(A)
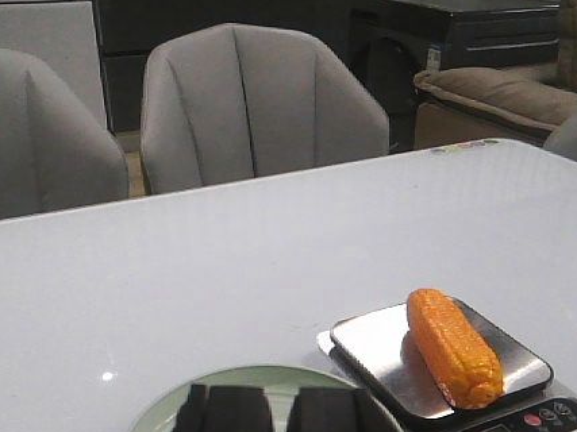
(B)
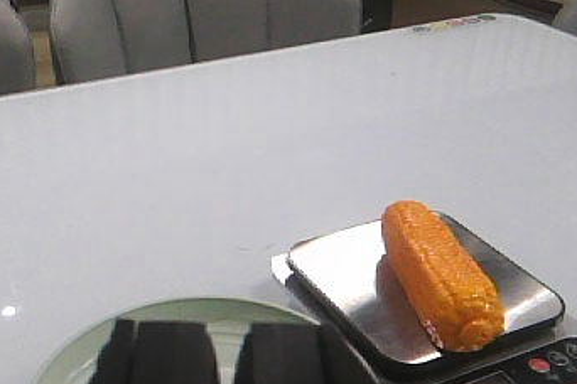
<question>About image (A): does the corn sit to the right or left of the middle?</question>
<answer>right</answer>
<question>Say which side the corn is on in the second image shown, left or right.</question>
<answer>right</answer>
